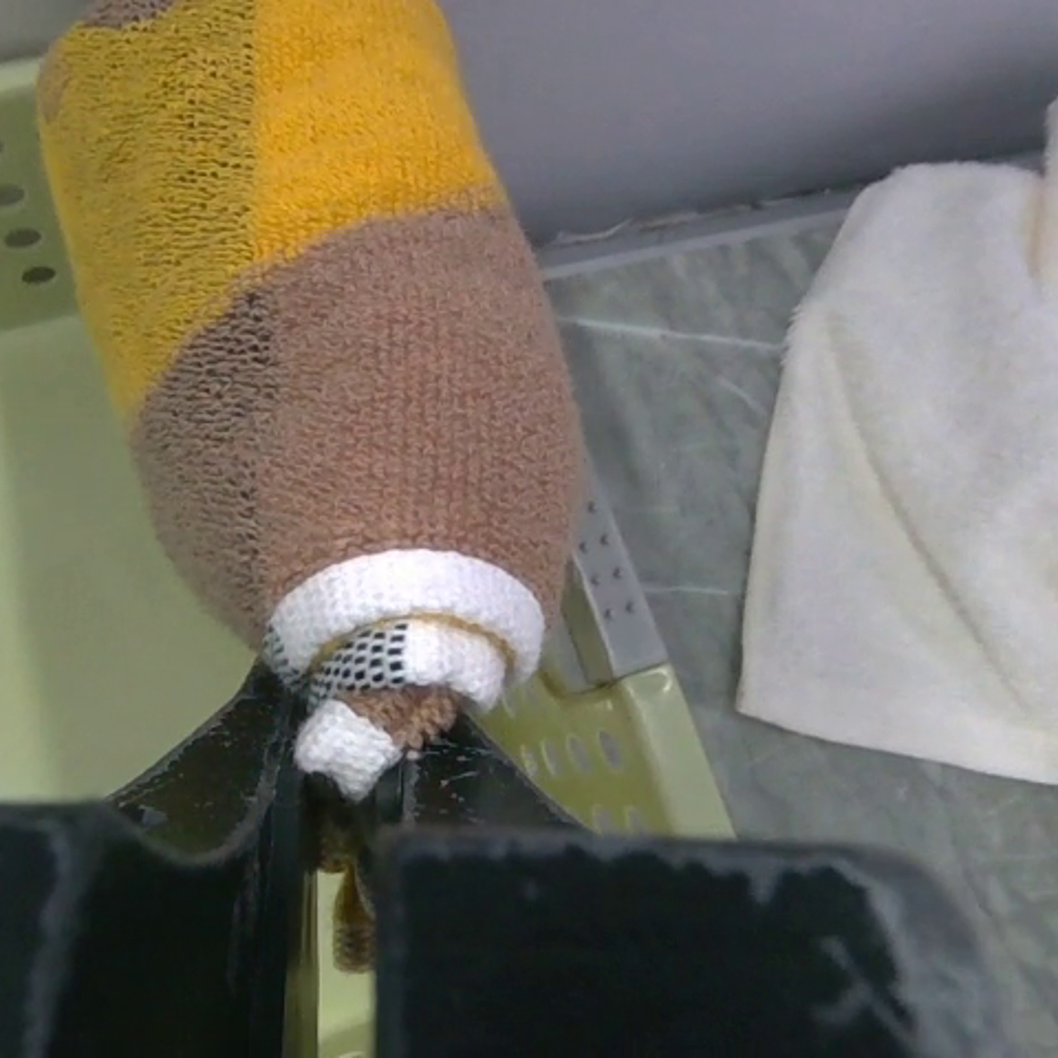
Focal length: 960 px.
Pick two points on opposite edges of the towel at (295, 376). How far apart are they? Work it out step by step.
True size ≈ 5.9 cm
Edges: (130, 433), (543, 292)
Size in the image = √((543 − 130)² + (433 − 292)²) = 436 px
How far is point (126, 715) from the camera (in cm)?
23.4
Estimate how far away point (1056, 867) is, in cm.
25.4
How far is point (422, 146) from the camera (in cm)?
12.9
